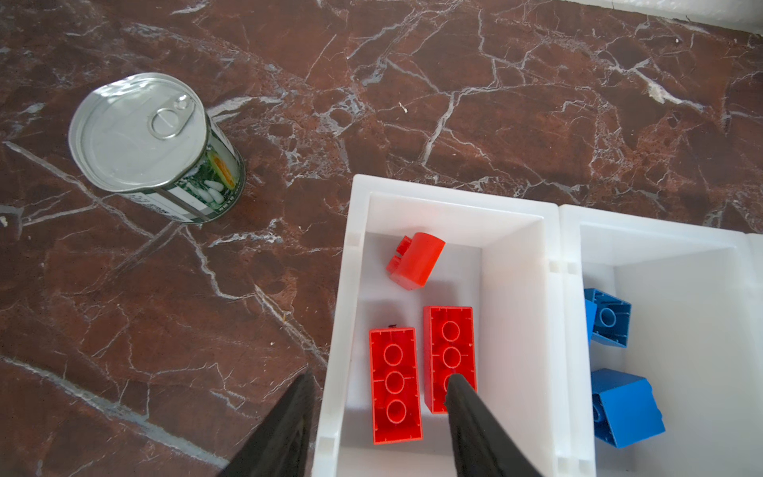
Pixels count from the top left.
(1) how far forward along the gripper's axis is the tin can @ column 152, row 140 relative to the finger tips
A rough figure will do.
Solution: Approximately 4 in
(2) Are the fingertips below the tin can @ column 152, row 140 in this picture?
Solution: Yes
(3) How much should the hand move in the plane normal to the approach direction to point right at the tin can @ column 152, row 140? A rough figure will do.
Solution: Left by 5 in / up by 3 in
